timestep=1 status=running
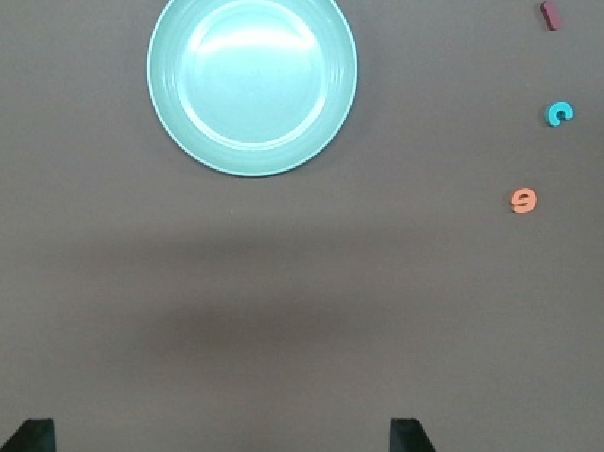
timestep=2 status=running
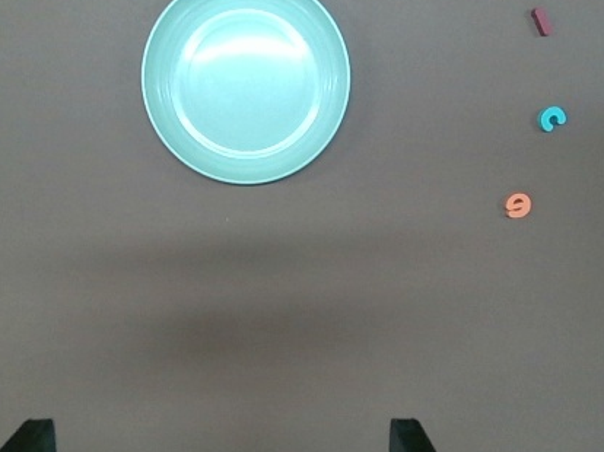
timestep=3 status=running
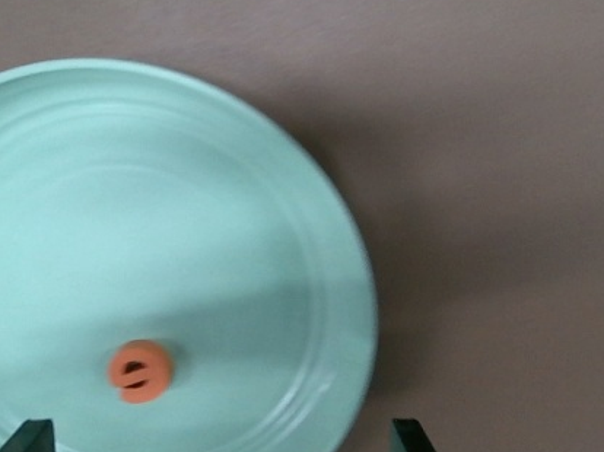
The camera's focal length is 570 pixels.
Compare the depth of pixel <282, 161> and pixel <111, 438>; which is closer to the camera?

Pixel <282, 161>.

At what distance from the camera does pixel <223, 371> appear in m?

About 0.230 meters.

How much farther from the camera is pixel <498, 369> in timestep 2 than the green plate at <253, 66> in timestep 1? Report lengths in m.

0.093 meters.

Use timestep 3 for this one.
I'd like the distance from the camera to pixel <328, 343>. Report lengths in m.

About 0.219 meters.

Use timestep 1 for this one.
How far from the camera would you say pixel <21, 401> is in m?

About 0.592 meters.

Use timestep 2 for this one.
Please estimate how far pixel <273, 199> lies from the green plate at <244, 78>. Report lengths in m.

About 0.123 meters.

